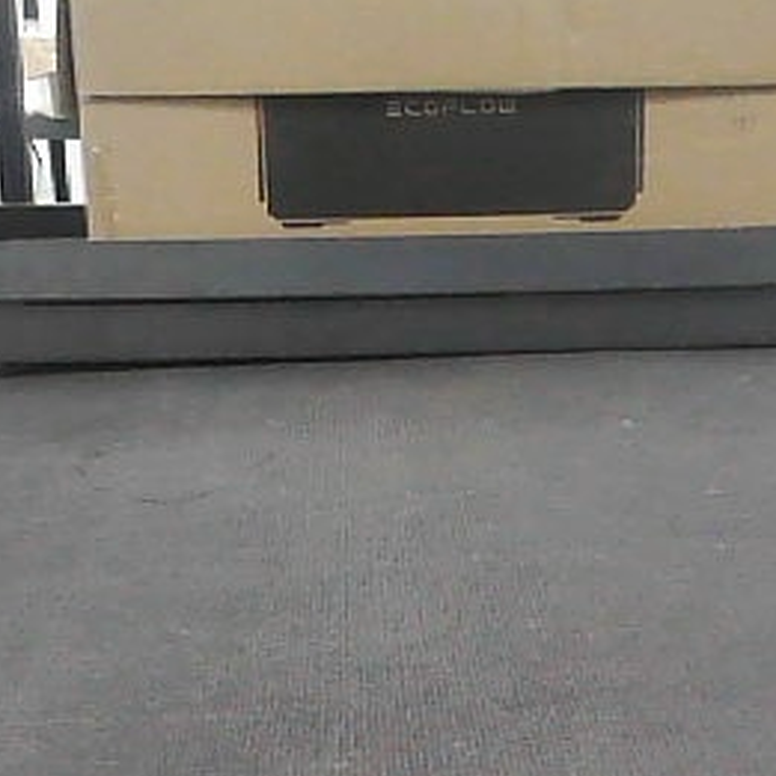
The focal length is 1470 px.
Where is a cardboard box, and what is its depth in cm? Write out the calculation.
Position in the image: (355, 165)
Edges: (447, 92), (449, 232)
Apparent size = sqrt((449 - 447)^2 + (232 - 92)^2) = 140 px
Physical size ≈ 8.5 cm
Depth = focal length * physical size / apparent size = 1470 * 8.5 / 140 = 89.2 cm
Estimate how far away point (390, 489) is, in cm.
71.4
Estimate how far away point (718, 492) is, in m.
0.697
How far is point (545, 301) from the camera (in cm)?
94.2
